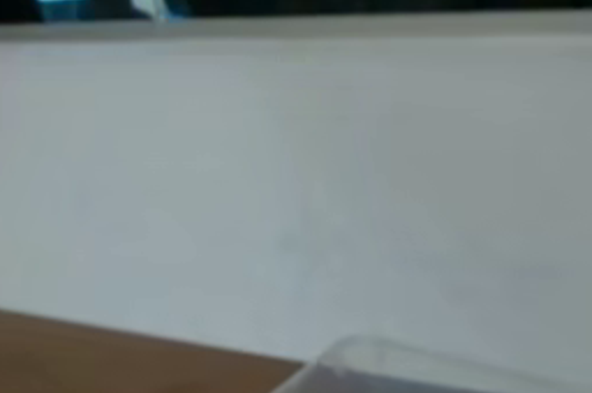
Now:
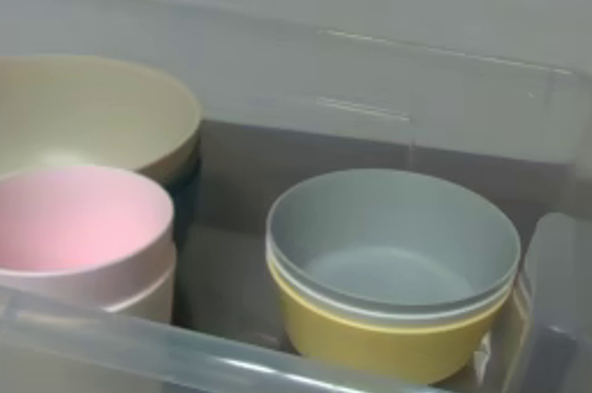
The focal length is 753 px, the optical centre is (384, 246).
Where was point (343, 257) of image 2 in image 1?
out of view
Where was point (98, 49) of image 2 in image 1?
out of view
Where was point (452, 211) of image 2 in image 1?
out of view
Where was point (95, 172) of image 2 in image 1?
out of view
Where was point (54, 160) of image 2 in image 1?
out of view
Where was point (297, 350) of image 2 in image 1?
out of view
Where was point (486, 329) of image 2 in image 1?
out of view
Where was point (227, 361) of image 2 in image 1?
out of view
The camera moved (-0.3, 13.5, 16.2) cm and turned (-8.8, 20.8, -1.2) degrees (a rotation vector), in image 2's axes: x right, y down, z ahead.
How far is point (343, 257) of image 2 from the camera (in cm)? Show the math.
In image 1: out of view, so can't triangulate
Depth ≈ 38.6 cm
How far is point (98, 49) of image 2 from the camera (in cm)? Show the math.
In image 1: out of view, so can't triangulate
Depth ≈ 41.4 cm
